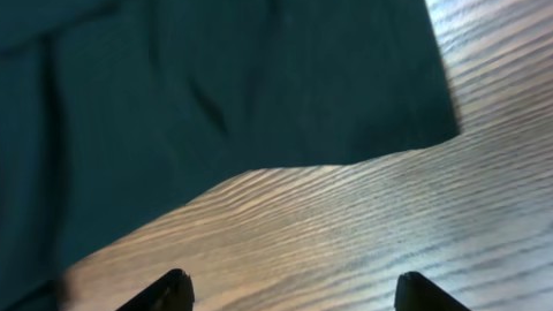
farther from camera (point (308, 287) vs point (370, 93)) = point (308, 287)
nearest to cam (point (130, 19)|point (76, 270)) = point (130, 19)
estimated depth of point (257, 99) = 21 centimetres
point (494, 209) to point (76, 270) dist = 32 centimetres
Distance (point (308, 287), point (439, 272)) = 8 centimetres
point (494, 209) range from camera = 17 centimetres
